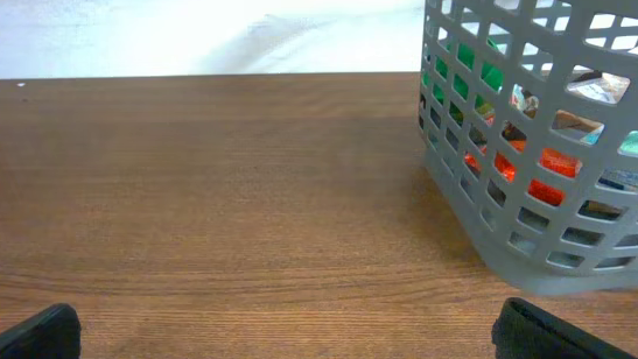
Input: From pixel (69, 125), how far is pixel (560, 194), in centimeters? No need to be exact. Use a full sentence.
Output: The straight-line distance between pixel (69, 125) and pixel (560, 194) is 53 cm.
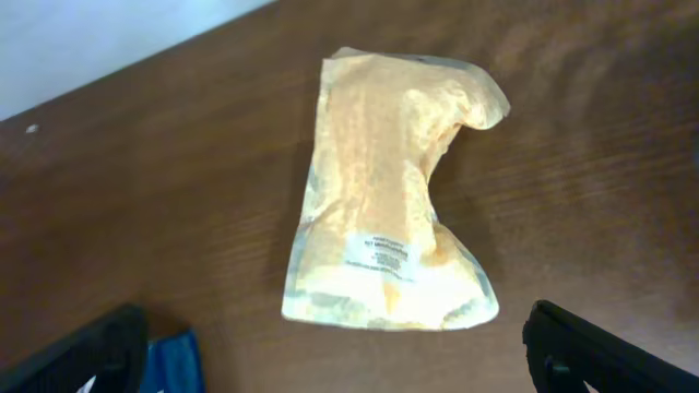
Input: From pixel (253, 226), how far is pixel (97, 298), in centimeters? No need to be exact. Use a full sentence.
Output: The straight-line distance between pixel (253, 226) and pixel (97, 298) is 18 cm.
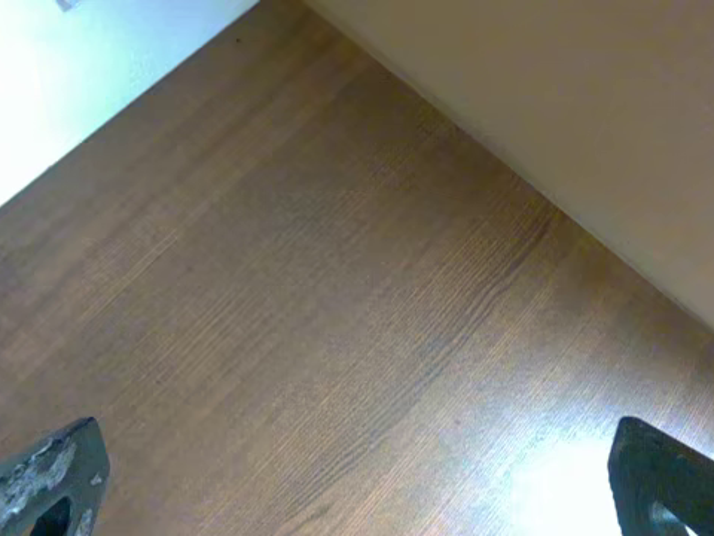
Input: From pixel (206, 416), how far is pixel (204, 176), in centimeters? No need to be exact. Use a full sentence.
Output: The straight-line distance between pixel (206, 416) and pixel (204, 176) is 23 cm.
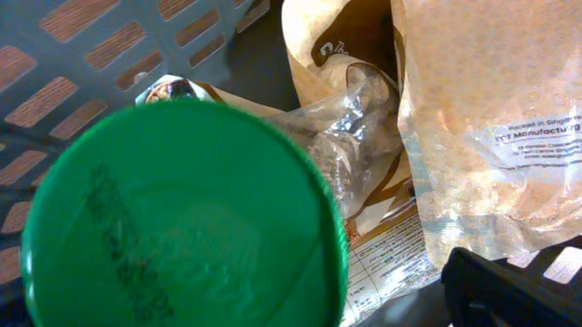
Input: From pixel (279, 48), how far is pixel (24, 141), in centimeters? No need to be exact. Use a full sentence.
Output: The straight-line distance between pixel (279, 48) and pixel (24, 141) is 14 cm.
